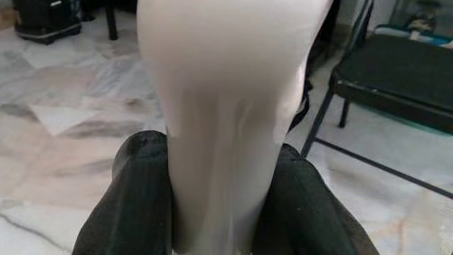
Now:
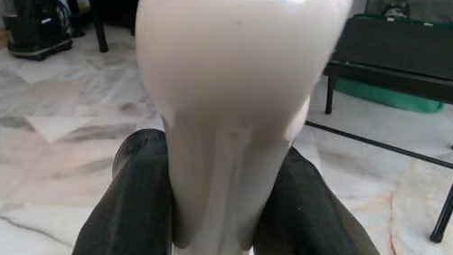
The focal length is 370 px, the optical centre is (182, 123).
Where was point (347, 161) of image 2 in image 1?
[358, 182]
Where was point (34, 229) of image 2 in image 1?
[33, 230]
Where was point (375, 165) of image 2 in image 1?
[387, 188]
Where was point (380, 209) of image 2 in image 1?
[389, 238]
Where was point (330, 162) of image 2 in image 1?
[341, 181]
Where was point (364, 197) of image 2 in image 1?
[374, 223]
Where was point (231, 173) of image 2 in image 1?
moved
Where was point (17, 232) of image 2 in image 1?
[15, 233]
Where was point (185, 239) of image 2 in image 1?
on the gripper
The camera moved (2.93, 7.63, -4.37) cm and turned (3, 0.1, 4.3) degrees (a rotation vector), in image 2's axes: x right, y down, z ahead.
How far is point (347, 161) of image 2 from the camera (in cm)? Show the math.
In image 1: (358, 182)
Lens distortion: small
Corrected for the turn = (358, 182) rotated by (-3, -0.1, -4.3) degrees = (363, 188)
Parallax in y = 188 − 161 = 27 px
Pixels from centre = 188 − 123 = 65 px
Depth = (focal length × move down − pixels from centre × move ahead) ÷ parallax = (370 × 7.63 − 65 × (-4.37)) ÷ 27 = (2823.1 − (-284.05)) ÷ 27 = 3107.15 ÷ 27 = 115.1 cm
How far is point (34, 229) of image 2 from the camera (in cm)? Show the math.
In image 1: (33, 230)
Lens distortion: small
Corrected for the turn = (33, 230) rotated by (-3, -0.1, -4.3) degrees = (39, 263)
Parallax in y = 263 − 229 = 34 px
Pixels from centre = 263 − 123 = 140 px
Depth = (focal length × move down − pixels from centre × move ahead) ÷ parallax = (370 × 7.63 − 140 × (-4.37)) ÷ 34 = (2823.1 − (-611.8)) ÷ 34 = 3434.9 ÷ 34 = 101.0 cm
